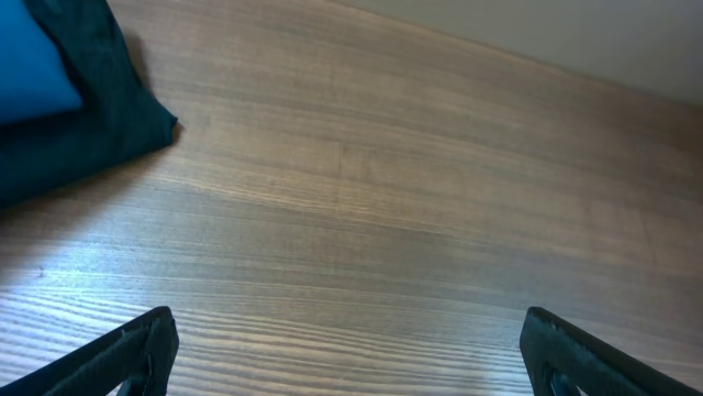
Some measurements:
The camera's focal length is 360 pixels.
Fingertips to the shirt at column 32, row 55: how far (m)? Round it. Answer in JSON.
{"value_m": 0.34}

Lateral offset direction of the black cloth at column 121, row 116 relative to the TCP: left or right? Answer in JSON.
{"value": "left"}

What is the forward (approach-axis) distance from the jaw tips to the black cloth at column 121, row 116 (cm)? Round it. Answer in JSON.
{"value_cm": 27}

